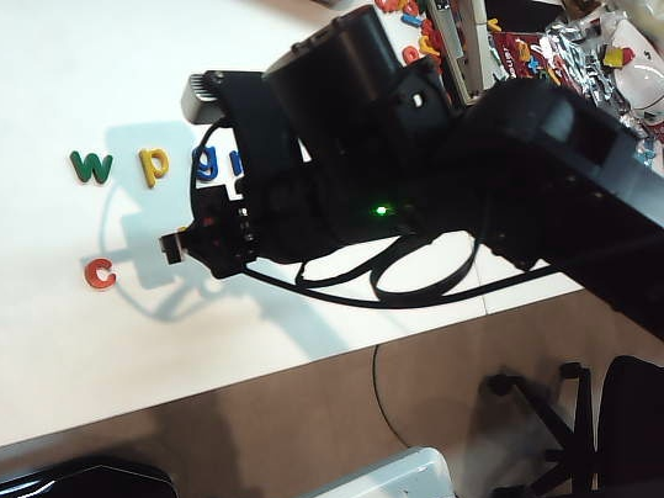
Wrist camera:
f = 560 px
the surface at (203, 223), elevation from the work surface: 147 mm.
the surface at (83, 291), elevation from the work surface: 0 mm.
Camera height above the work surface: 446 mm.
